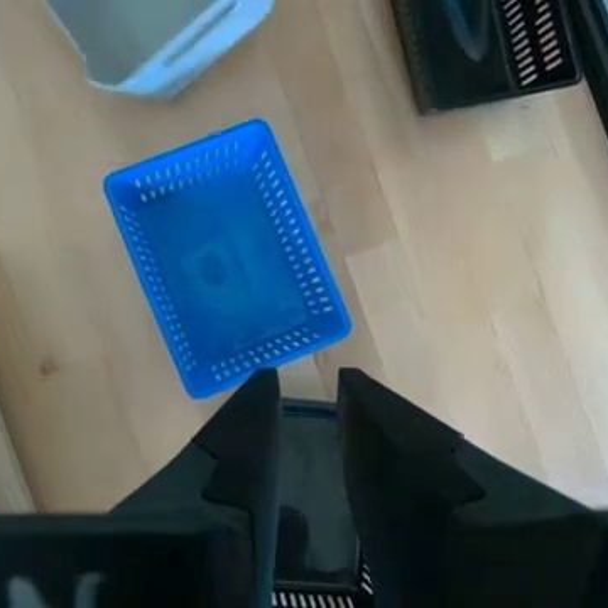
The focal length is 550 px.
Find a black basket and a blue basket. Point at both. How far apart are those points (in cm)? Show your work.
Black basket: at (487, 48), depth: about 43.6 cm
Blue basket: at (208, 210), depth: about 39.9 cm
Difference across the image: about 26.1 cm
Depth difference = 43.6 - 39.9 = 3.7 cm
Straight-line distance = sqrt(difference across the image^2 + depth difference^2) = sqrt(26.1^2 + 3.7^2) = 26.4 cm
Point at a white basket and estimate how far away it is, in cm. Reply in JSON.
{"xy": [134, 32], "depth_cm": 39.8}
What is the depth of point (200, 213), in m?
0.40
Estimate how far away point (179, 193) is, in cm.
39.5
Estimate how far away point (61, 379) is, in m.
0.38
